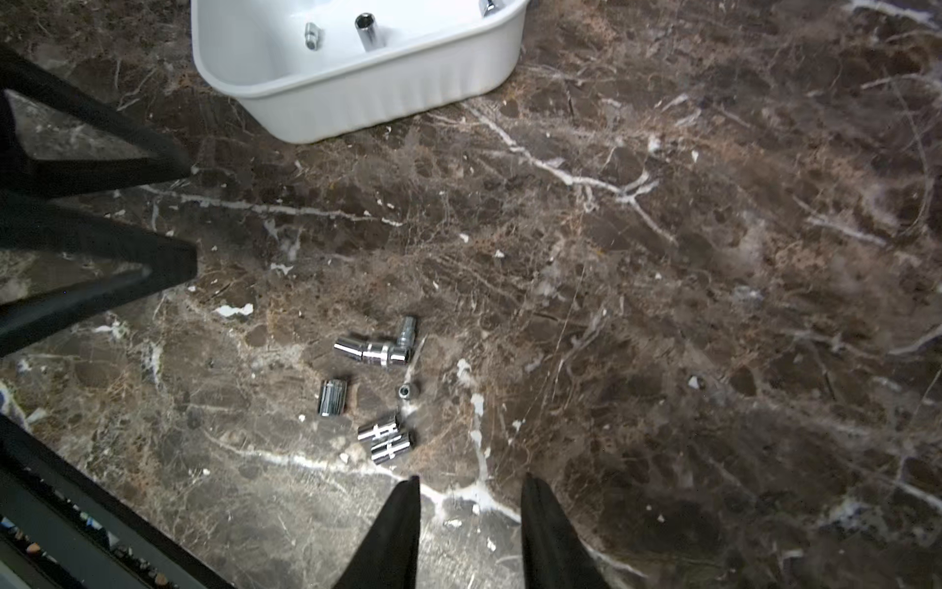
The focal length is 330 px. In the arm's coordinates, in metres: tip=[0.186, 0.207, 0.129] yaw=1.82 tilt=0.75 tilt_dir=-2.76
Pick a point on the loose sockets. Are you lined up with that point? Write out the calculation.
Loose sockets: at (380, 355)
Going straight down, the gripper lands at: (492, 443)
Offset right in the picture ≈ -0.073 m
Offset up in the picture ≈ 0.051 m
Picture right, in the arm's axes = (cos(yaw), sin(yaw)) = (cos(1.82), sin(1.82)) = (-0.247, 0.969)
Picture up, in the arm's axes = (-sin(yaw), cos(yaw)) = (-0.969, -0.247)
Move = offset right × picture right + offset up × picture up = -0.073 × (-0.247, 0.969) + 0.051 × (-0.969, -0.247) = (-0.031, -0.083) m
Goal = tip + move = (0.186, 0.207) + (-0.031, -0.083) = (0.155, 0.124) m
Length of the move = √((-0.031)² + (-0.083)²) = 0.089 m
Lined up (within 0.02 m)? 0.089 ≥ 0.02, so no
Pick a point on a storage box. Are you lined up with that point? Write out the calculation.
Storage box: at (356, 101)
Going straight down, the gripper lands at: (492, 443)
Offset right in the picture ≈ -0.093 m
Offset up in the picture ≈ 0.219 m
Picture right, in the arm's axes = (cos(yaw), sin(yaw)) = (cos(1.82), sin(1.82)) = (-0.247, 0.969)
Picture up, in the arm's axes = (-sin(yaw), cos(yaw)) = (-0.969, -0.247)
Move = offset right × picture right + offset up × picture up = -0.093 × (-0.247, 0.969) + 0.219 × (-0.969, -0.247) = (-0.189, -0.144) m
Goal = tip + move = (0.186, 0.207) + (-0.189, -0.144) = (-0.003, 0.063) m
Length of the move = √((-0.189)² + (-0.144)²) = 0.238 m
Lined up (within 0.02 m)? 0.238 ≥ 0.02, so no
